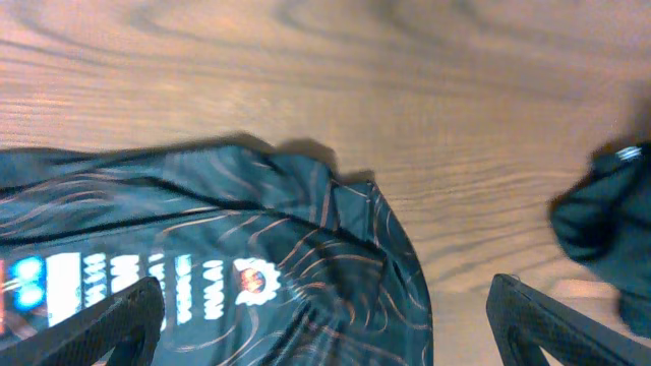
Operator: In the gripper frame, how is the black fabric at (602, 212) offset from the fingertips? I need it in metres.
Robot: Move 0.256 m right, 0.080 m down and 0.191 m forward.
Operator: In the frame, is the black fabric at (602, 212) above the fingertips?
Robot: Yes.
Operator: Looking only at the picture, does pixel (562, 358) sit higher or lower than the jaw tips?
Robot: Pixel (562, 358) is lower in the picture.
